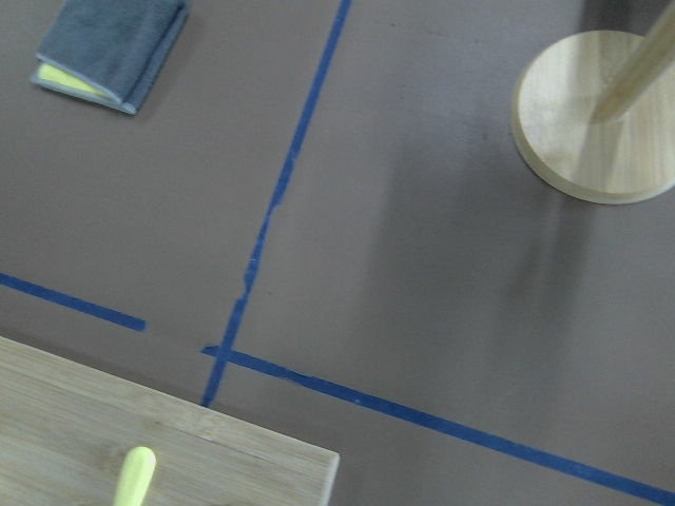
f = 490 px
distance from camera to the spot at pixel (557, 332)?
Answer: 368 millimetres
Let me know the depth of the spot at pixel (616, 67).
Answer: 400 millimetres
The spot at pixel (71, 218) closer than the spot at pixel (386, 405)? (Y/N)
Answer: N
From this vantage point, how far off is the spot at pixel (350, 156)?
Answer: 420 millimetres
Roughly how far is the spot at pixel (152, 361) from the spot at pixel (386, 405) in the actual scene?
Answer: 192 millimetres
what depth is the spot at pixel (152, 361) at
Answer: 398 millimetres
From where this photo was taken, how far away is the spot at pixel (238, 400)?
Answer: 383 millimetres
